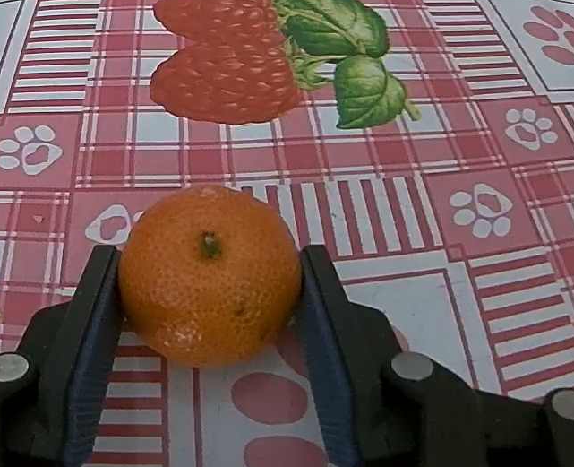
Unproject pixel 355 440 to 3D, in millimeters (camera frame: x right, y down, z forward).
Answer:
(10, 29, 72)

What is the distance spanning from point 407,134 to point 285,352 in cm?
7.7

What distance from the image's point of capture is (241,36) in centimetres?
17.9

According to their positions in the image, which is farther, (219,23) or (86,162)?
(219,23)

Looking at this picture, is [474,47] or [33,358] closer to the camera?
[33,358]

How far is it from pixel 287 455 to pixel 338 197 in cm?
6.9

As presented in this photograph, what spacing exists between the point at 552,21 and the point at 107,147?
188 millimetres

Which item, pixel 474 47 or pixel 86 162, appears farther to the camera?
pixel 474 47

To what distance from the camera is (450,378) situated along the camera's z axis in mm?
79

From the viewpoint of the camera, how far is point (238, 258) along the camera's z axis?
102mm

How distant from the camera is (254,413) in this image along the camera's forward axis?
0.12 m

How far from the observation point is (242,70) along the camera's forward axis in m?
0.17

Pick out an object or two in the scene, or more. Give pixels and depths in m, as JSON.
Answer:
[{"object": "mandarin", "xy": [210, 286], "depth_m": 0.099}]

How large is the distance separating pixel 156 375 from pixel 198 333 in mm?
25

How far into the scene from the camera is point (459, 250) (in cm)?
14.2

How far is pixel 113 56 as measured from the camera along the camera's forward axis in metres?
0.17

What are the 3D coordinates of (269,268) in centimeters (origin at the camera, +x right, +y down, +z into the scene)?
(-0.3, 0.7, 10.4)

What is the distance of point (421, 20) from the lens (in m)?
0.20
